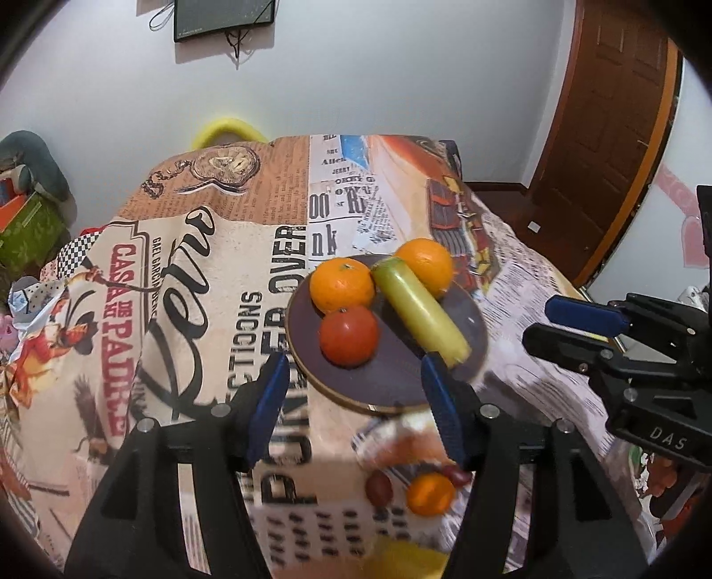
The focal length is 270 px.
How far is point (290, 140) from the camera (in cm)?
50.3
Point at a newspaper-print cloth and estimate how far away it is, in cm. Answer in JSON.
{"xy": [169, 314], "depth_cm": 22.4}
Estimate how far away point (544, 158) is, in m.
1.548
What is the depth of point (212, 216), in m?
0.323
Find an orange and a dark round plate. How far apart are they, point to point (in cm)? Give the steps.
Orange: at (342, 282), depth ~ 24.3 cm
Dark round plate: at (386, 385), depth ~ 21.5 cm
Gap in the image plane ~ 9.3 cm
Depth gap = 24.3 - 21.5 = 2.8 cm
Straight-line distance = sqrt(gap in the image plane**2 + depth gap**2) = sqrt(9.3**2 + 2.8**2) = 9.7 cm
